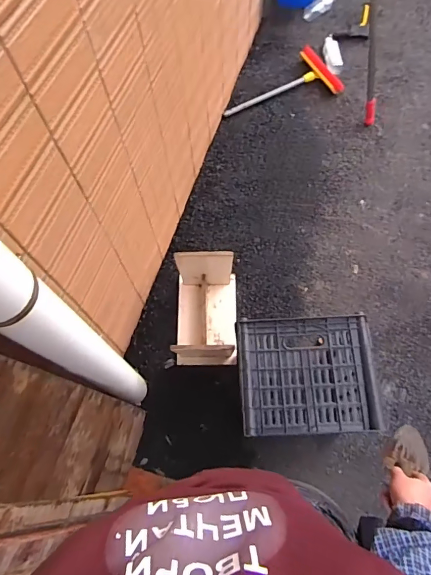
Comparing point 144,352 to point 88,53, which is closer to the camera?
point 88,53

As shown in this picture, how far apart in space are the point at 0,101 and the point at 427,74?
1.964m

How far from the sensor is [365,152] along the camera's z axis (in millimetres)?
1732

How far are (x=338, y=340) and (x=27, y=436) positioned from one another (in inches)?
28.39

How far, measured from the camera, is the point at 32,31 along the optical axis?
63.5cm

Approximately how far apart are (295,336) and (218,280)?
1.737ft

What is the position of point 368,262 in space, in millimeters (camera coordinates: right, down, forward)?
(585, -95, 1533)

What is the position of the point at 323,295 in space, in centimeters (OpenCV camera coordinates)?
(40.8, 3.1, 151.2)

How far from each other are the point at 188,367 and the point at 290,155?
100.2 centimetres

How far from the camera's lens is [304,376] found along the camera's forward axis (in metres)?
0.976

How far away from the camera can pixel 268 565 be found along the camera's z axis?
255 millimetres

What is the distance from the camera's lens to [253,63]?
189.3 centimetres

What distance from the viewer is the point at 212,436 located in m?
1.374

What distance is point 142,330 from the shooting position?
1463 mm

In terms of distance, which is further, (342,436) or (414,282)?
(414,282)

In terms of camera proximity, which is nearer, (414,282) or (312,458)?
(312,458)

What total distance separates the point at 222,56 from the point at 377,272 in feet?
3.394

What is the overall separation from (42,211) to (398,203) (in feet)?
4.560

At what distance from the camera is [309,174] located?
1.700 metres

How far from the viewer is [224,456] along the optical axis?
1353 mm

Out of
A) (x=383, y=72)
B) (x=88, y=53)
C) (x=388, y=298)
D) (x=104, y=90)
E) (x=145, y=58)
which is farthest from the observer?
(x=383, y=72)

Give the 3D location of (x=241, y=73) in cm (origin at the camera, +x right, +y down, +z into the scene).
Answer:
(12.3, -99.5, 186.8)

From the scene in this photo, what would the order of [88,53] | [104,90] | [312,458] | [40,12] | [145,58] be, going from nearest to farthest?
[40,12], [88,53], [104,90], [145,58], [312,458]
